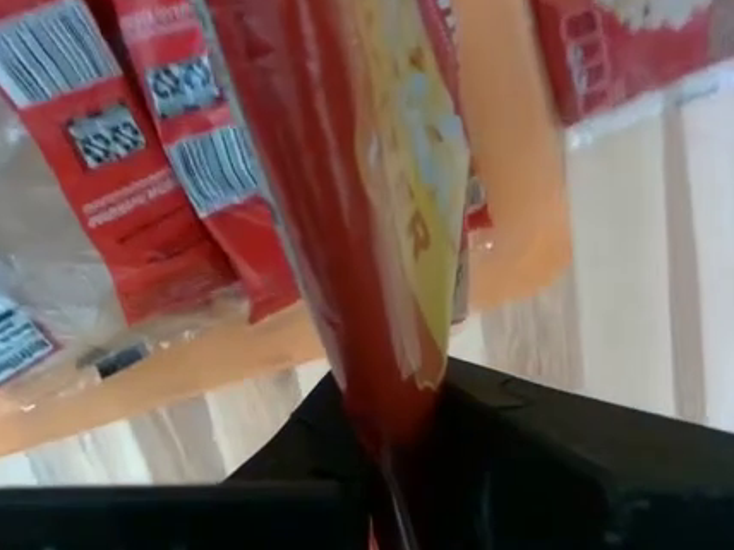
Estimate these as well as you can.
Query: What's the z-distance of point (151,107) from the camera?
Result: 18.4 cm.
Query: Point (352,192) is how far from point (662,71)?
Result: 21.9 cm.
Query: Is point (108,352) more remote from the camera than point (355,410)? Return a boolean.
Result: True
Query: Length of the straight line joining point (151,107) and point (261,218)?
Result: 5.3 cm.
Query: Range to point (352,192)?
Result: 6.6 cm.
